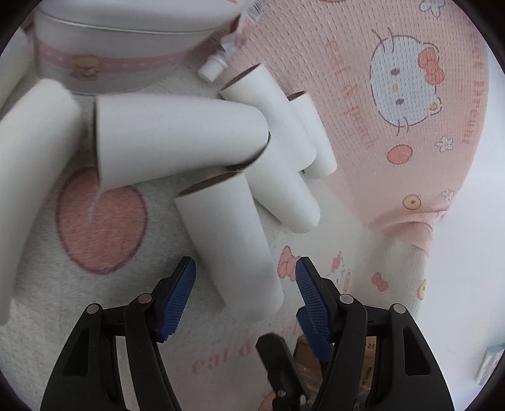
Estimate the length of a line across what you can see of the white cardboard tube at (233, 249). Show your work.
Physical span ≈ 4.2 cm
Endpoints: (202, 261), (266, 238)
Span in the image = √((266 - 202)² + (261 - 238)²) = 68 px
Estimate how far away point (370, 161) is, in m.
0.325
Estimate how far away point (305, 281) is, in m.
0.099
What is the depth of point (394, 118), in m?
0.233
